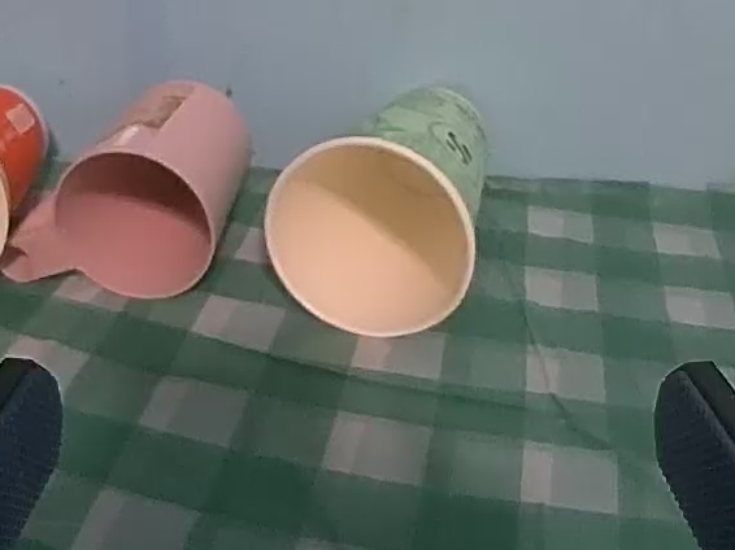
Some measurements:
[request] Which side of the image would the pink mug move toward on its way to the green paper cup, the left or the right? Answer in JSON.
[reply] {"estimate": "right"}
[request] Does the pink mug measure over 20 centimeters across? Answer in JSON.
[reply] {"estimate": false}
